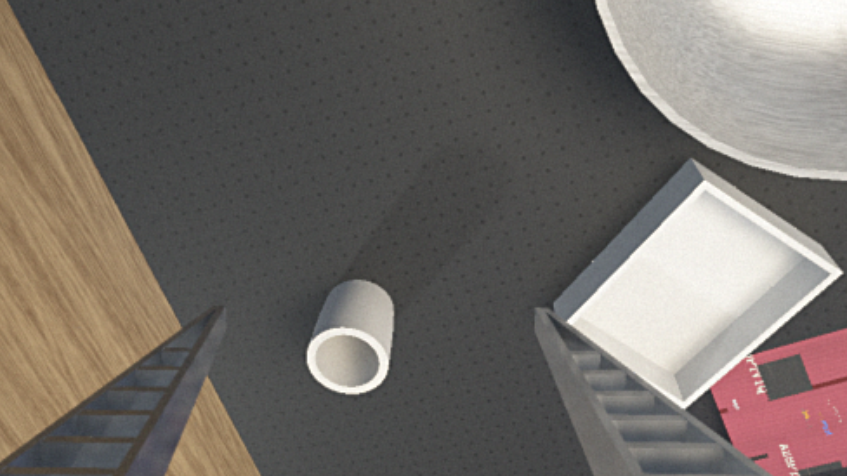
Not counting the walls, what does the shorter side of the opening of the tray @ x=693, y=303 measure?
around 64 millimetres
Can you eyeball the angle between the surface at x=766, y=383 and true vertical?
around 78 degrees
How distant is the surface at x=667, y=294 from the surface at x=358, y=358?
around 141 millimetres
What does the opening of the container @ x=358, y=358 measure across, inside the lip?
around 28 millimetres
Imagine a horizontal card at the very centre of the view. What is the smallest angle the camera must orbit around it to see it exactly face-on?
around 30 degrees
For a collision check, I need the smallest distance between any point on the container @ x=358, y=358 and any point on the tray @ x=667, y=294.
around 73 millimetres
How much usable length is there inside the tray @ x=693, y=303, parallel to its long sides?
around 83 millimetres
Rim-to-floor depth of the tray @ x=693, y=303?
around 19 millimetres
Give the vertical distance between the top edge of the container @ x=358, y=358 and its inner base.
around 37 millimetres
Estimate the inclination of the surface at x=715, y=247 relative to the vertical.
around 90 degrees
